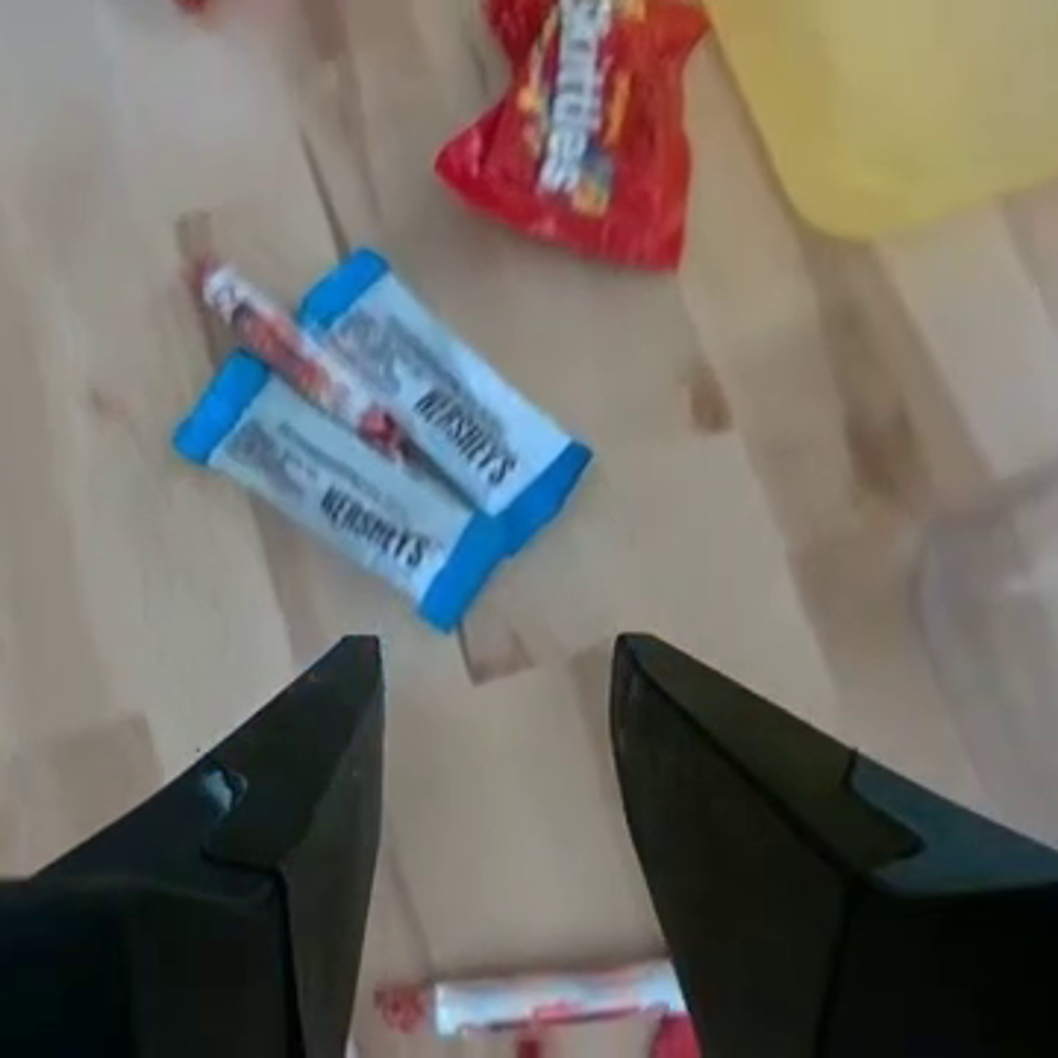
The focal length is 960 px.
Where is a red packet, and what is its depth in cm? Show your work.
Pixel: (568, 163)
Edge pixels: (486, 114), (687, 137)
Apparent size = √((687 − 486)² + (137 − 114)²) = 202 px
Actual size ≈ 5.6 cm
Depth = focal length × actual size ÷ apparent size = 960 × 5.6 ÷ 202 = 26.6 cm
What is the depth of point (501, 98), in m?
0.266
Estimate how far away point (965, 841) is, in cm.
6.1
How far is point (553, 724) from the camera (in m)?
0.248
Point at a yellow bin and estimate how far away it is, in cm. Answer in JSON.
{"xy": [927, 101], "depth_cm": 26.2}
